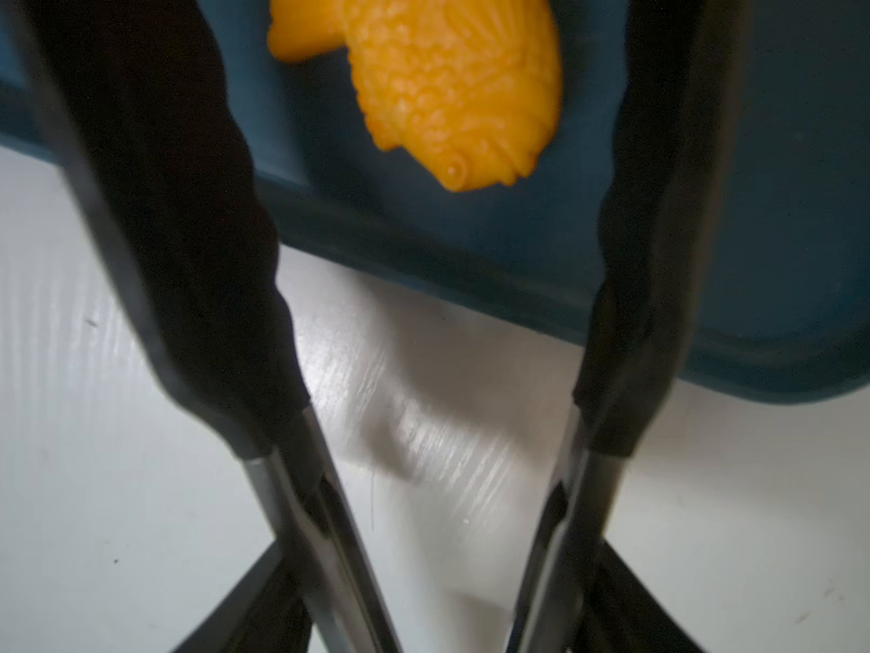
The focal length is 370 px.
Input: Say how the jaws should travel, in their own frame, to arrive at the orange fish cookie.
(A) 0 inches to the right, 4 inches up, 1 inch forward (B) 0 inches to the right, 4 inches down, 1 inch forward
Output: (A) 0 inches to the right, 4 inches up, 1 inch forward
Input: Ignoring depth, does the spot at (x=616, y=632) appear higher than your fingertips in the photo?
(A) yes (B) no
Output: (B) no
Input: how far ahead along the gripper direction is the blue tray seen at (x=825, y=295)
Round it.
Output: 1 inch
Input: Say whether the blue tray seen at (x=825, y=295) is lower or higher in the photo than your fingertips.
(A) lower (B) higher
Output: (B) higher
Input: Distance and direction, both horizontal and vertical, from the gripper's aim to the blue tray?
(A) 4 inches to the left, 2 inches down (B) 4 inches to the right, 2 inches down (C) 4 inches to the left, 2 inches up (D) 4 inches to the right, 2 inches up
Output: (D) 4 inches to the right, 2 inches up
